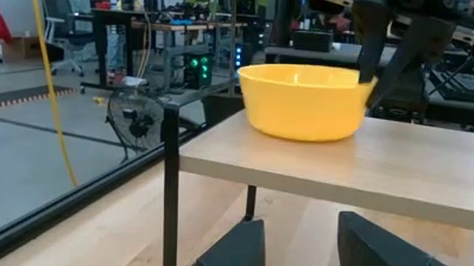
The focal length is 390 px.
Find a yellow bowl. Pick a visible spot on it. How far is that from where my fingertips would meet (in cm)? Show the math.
Where the fingertips would meet: pixel (297, 225), depth ≈ 11.0 cm
Yellow bowl: pixel (304, 100), depth ≈ 29.2 cm
Forward = object depth − fingertip depth = 29.2 − 11.0 = 18.2 cm
Right of the fingertips ≈ 2.2 cm
Down from the fingertips ≈ -6.3 cm
Total distance = √(forward² + right² + down²) = √(18.2² + 2.2² + (-6.3)²) = 19.4 cm
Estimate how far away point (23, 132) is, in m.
2.874
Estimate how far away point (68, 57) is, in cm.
415.8
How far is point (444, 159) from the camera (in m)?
0.290
